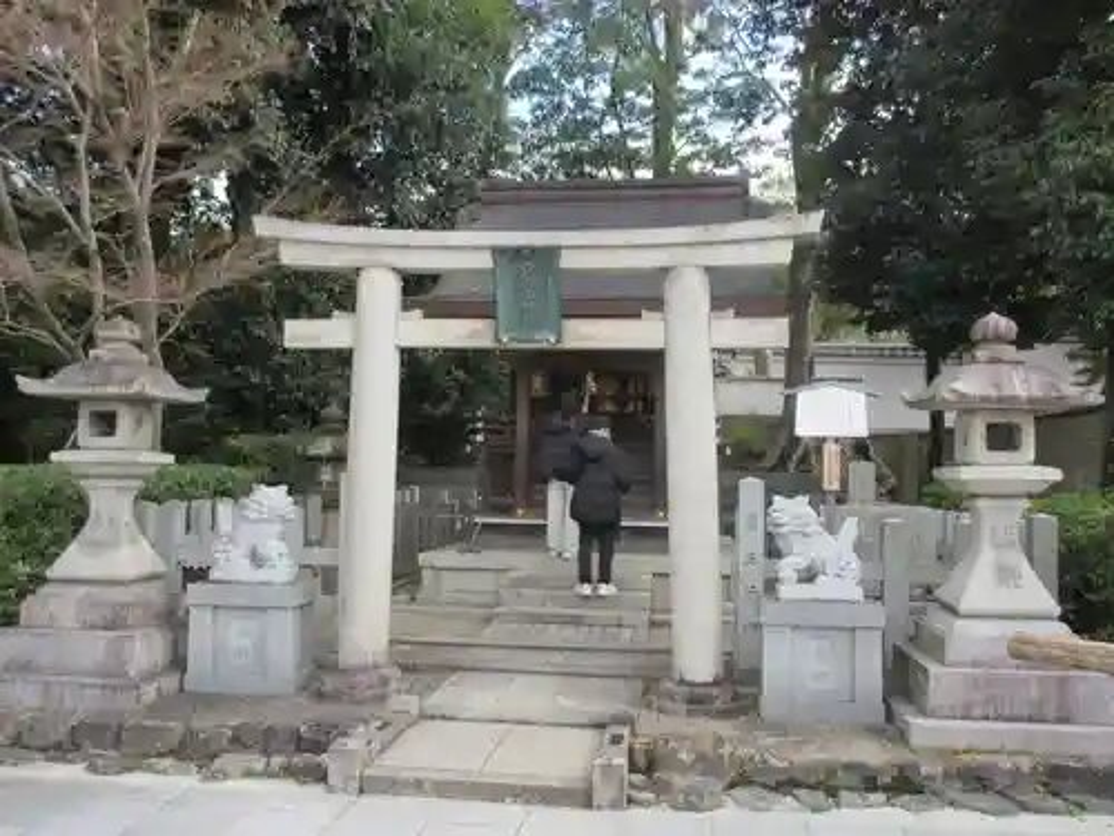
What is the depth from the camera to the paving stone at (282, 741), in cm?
610.5
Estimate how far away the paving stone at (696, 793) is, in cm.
551.6
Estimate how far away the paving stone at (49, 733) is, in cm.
630.5
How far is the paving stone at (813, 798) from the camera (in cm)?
551.6
